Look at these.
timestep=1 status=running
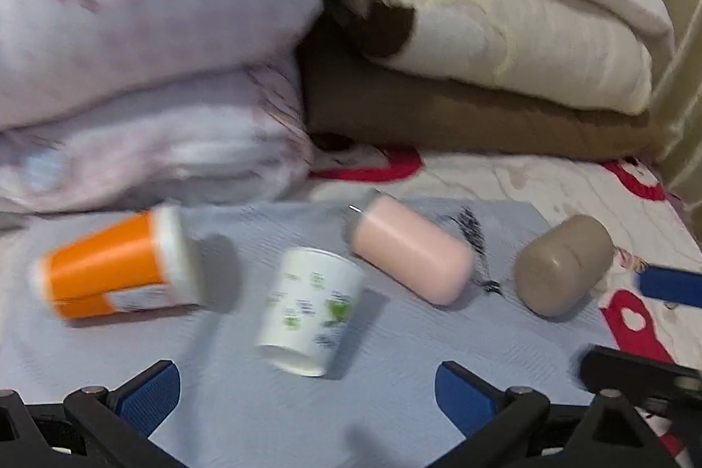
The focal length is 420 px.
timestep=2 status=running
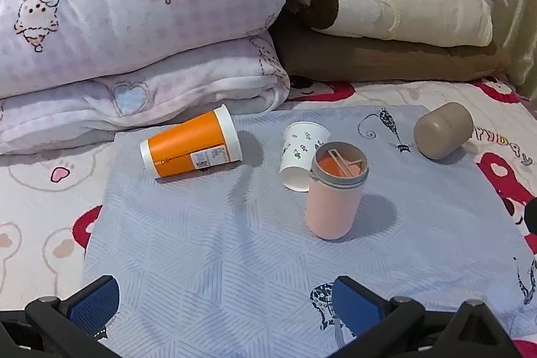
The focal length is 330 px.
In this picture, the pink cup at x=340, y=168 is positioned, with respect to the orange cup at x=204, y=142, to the right.
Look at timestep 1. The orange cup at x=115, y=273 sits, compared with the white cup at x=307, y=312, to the left in the photo.
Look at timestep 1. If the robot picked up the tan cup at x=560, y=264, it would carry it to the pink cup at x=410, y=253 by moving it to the left in the frame.
